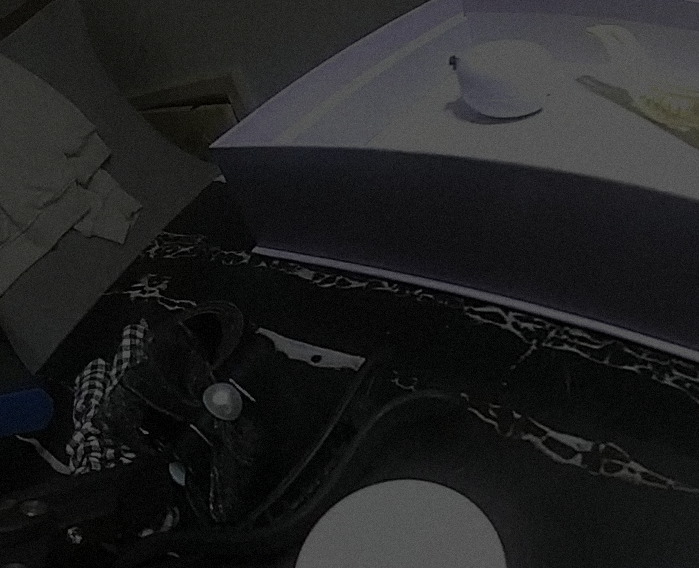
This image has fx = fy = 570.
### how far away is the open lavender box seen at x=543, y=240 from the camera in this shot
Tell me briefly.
Maybe 162 millimeters.

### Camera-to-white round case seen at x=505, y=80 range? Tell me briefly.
Maybe 266 millimeters.

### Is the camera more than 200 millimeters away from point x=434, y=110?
yes

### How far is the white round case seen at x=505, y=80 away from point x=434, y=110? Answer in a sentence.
They're about 56 millimeters apart.

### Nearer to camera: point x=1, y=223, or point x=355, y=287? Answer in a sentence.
Point x=355, y=287 is closer to the camera.

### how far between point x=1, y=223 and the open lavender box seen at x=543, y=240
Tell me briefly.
805 millimeters or so.

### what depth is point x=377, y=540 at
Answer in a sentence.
That's 120 millimeters.

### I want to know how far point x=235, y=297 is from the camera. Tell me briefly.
Roughly 243 millimeters.

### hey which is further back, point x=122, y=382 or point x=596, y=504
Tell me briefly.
Point x=122, y=382, I'd say.

